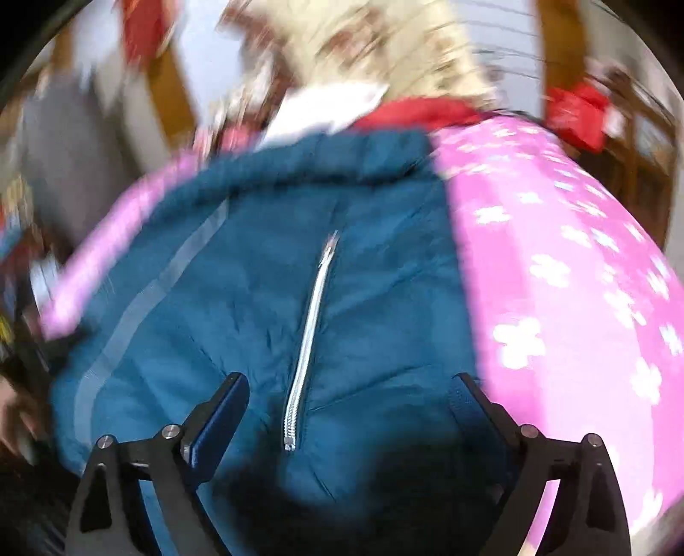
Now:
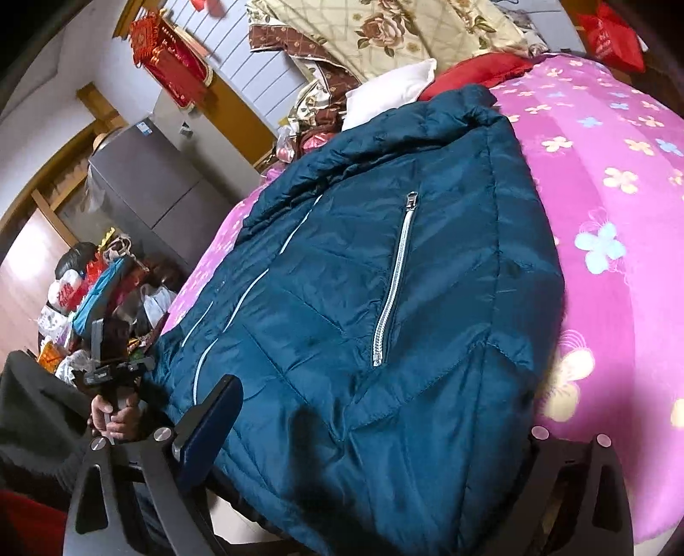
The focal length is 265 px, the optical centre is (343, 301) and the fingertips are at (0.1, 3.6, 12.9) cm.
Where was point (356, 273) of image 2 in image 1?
[261, 327]
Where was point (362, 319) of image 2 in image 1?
[268, 391]
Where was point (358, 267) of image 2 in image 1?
[264, 320]
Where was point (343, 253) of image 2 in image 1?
[248, 295]
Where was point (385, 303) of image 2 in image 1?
[294, 378]
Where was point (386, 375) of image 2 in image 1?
[309, 467]
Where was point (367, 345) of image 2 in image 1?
[277, 424]
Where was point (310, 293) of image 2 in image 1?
[207, 339]
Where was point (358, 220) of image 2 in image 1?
[267, 255]
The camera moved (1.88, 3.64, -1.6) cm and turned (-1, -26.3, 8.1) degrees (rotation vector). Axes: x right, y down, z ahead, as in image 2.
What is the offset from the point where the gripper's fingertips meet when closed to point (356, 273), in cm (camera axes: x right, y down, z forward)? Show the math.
Same point in image 1: (261, 327)
Lens distortion: small
Corrected for the turn = (261, 327) rotated by (1, 26.3, -8.1) degrees = (389, 324)
Parallax in y = 324 - 273 = 51 px
Pixels from centre = 324 - 301 = 23 px
Depth = (focal length * move down - pixels from centre * move ahead) / parallax = (265 * 3.64 - 23 * (-1.6)) / 51 = (964.6 - (-36.8)) / 51 = 1001.4 / 51 = 19.6 cm
Right of the camera = (x - centre x) * depth / focal length = (356 - 343) * 19.6 / 265 = 1.0 cm
Down from the camera = (y - centre y) * depth / focal length = (273 - 301) * 19.6 / 265 = -2.1 cm
Offset = (right, down, depth) - fingertips = (1.0, -2.1, 19.6) - (0.1, 3.6, 12.9) = (0.9, -5.7, 6.7) cm
If I closed now, would that point be between the fingertips? no
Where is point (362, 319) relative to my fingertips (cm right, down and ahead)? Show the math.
Same point in image 1: (268, 391)
Lens distortion: too large to triangulate
Depth by eye ≈ 16.2 cm
Right of the camera = (x - centre x) * depth / focal length = (362 - 343) * 16.2 / 265 = 1.2 cm
Down from the camera = (y - centre y) * depth / focal length = (319 - 301) * 16.2 / 265 = 1.1 cm
Offset = (right, down, depth) - fingertips = (1.2, 1.1, 16.2) - (0.1, 3.6, 12.9) = (1.1, -2.5, 3.3) cm
If I closed now, would that point be between the fingertips? no
